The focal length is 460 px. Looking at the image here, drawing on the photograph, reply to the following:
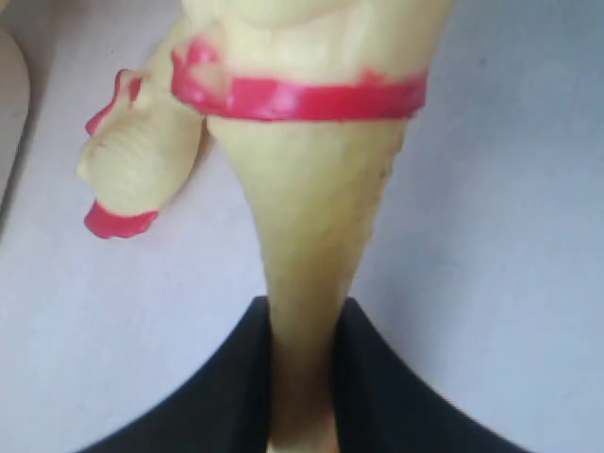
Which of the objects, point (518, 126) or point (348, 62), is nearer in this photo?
point (348, 62)

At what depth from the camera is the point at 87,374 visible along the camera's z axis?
23.5 cm

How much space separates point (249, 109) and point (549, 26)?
0.158m

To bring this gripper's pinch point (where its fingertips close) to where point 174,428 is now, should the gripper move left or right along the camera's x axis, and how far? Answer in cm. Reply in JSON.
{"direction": "left", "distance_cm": 1.9}

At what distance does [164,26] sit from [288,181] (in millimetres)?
183

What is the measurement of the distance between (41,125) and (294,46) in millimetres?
228

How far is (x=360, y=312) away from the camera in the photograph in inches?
4.15

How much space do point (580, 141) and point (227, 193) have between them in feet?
0.484

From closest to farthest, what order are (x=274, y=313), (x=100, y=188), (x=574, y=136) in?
(x=274, y=313) < (x=574, y=136) < (x=100, y=188)

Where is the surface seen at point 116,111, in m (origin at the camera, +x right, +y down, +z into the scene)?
(-0.084, -0.043, 0.213)

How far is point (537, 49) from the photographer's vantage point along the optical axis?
18.3 cm

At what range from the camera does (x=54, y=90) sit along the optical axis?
250 mm

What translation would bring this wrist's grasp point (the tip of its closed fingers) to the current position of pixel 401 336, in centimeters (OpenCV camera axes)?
(4.0, 2.3, 7.5)

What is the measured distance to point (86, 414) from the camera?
234 mm

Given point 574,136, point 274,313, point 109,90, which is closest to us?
point 274,313

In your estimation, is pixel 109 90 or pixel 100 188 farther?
pixel 109 90

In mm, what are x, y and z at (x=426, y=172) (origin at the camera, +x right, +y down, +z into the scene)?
(52, -14, 194)

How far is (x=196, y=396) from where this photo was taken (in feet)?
0.238

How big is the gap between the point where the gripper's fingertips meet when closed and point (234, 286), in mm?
101

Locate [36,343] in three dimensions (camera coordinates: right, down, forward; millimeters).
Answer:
(-138, 72, 245)

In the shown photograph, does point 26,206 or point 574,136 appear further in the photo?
point 26,206

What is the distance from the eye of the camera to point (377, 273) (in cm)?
19.8

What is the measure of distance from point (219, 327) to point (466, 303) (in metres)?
0.110

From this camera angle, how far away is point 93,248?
9.36 inches

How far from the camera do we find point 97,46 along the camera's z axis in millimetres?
243

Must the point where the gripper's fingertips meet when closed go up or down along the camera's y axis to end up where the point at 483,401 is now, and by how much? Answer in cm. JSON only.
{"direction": "down", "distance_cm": 4.6}

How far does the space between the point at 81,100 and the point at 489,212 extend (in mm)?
206
